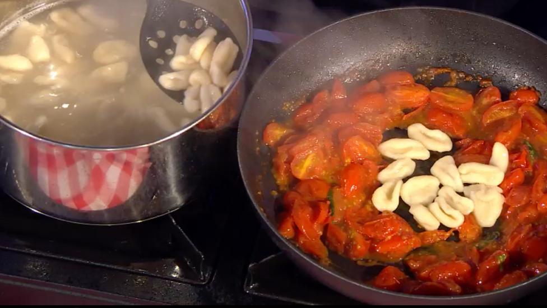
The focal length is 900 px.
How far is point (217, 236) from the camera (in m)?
0.58
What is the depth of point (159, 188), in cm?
55.7
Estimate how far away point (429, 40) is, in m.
0.66
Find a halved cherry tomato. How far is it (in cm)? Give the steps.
Pixel: (408, 95)
Endpoints: (385, 95), (429, 95)
Apparent span = 429 − 385 = 44 px
Actual span ≈ 3.0 cm
Distance from the camera = focal length × actual span / apparent span = 900 × 3.0 / 44 = 61.4 cm
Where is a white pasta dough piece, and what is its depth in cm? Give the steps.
Pixel: (404, 149)
Endpoints: (378, 146), (429, 152)
Apparent span = √((429 − 378)² + (152 − 146)²) = 51 px
Actual span ≈ 3.5 cm
Distance from the camera = focal length × actual span / apparent span = 900 × 3.5 / 51 = 61.8 cm
